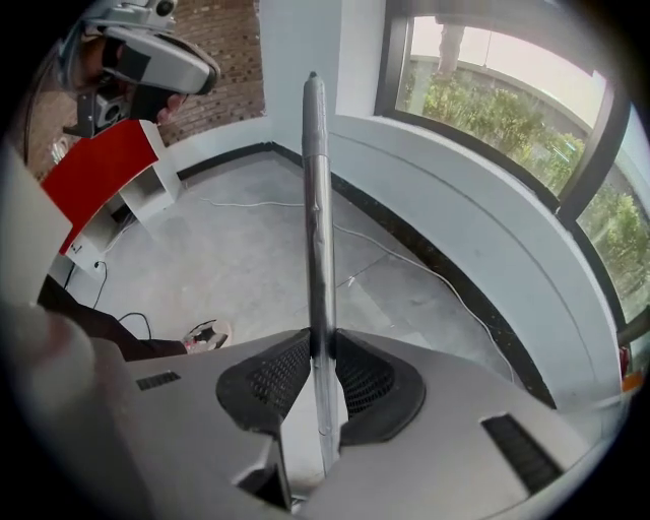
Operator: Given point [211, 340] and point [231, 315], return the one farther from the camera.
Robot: Point [231, 315]
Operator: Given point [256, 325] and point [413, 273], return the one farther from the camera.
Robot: Point [413, 273]
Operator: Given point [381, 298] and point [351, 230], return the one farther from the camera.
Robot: Point [351, 230]
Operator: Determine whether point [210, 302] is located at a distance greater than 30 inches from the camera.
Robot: No
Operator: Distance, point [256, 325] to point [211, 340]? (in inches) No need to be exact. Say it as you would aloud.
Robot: Five inches
